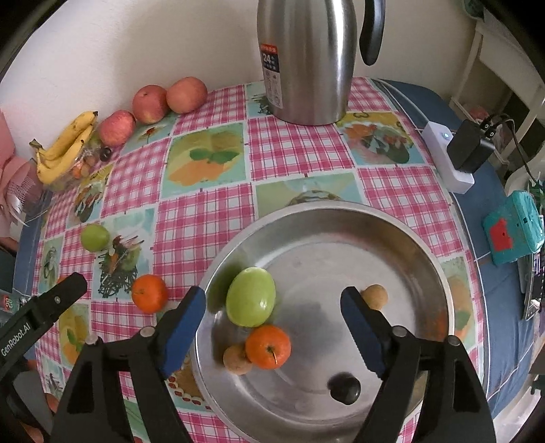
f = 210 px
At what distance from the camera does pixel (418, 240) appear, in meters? 0.155 m
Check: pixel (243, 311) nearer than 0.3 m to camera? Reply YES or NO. YES
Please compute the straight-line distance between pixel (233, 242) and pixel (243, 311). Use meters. 0.057 m
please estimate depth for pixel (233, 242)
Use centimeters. 17.1 cm
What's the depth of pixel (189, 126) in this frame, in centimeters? 28.4 cm
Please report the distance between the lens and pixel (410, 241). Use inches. 6.2 in
